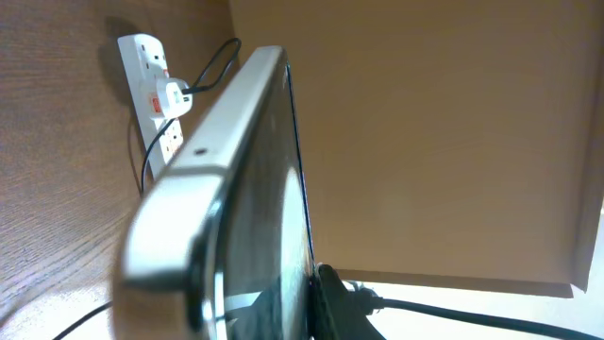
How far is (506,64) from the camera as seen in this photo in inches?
24.74

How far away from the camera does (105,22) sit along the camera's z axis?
0.359 m

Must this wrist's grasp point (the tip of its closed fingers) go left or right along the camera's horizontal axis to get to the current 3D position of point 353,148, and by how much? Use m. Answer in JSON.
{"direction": "right", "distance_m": 0.124}

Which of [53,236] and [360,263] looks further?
[360,263]

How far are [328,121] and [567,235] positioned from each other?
0.608m

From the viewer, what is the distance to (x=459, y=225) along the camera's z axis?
746 mm

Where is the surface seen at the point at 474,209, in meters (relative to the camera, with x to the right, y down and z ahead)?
(0.407, 0.092, 0.725)

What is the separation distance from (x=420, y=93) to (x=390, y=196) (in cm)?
25.5

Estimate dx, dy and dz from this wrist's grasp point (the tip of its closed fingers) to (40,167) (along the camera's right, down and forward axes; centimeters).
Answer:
(-23.8, -3.6, 18.0)

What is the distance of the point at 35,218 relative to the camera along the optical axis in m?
0.269

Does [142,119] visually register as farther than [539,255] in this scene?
No

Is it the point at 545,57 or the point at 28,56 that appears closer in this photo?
the point at 28,56

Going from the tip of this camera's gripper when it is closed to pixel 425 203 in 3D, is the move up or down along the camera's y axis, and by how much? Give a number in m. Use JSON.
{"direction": "down", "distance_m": 0.047}

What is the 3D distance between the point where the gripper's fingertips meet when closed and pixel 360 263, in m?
0.794

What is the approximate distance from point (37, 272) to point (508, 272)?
0.901 metres

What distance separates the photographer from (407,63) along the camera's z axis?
2.198 feet

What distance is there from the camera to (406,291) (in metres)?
0.886

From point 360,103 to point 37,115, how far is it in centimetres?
58.7

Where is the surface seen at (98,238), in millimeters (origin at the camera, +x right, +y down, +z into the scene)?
(-223, 74, 332)

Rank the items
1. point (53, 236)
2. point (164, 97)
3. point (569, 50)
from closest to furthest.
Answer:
point (53, 236), point (164, 97), point (569, 50)

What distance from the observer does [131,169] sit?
38.7 centimetres

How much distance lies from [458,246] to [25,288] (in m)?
0.807

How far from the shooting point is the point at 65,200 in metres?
0.297

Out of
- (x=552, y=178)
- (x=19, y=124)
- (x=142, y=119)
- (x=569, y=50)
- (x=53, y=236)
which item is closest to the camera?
(x=19, y=124)

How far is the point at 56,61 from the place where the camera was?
29.7 cm

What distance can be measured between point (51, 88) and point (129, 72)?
10.9 cm

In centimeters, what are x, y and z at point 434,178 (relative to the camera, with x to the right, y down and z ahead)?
(31.2, 2.0, 72.5)
